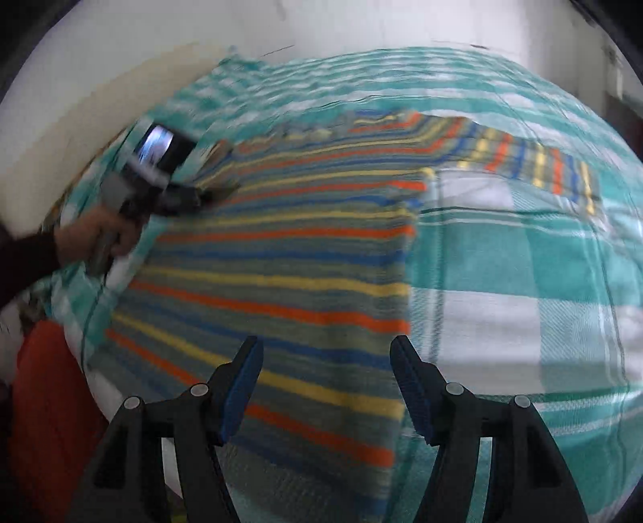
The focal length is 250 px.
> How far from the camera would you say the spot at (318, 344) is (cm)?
Approx. 16.1 centimeters.
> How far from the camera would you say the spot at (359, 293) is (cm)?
Approx. 17.5 centimeters.
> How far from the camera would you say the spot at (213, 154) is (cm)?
Approx. 43.7 centimeters.
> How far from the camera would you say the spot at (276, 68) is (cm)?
Approx. 116.6 centimeters.
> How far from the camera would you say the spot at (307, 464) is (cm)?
Approx. 11.5 centimeters.
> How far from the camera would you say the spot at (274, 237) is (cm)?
Approx. 23.9 centimeters.
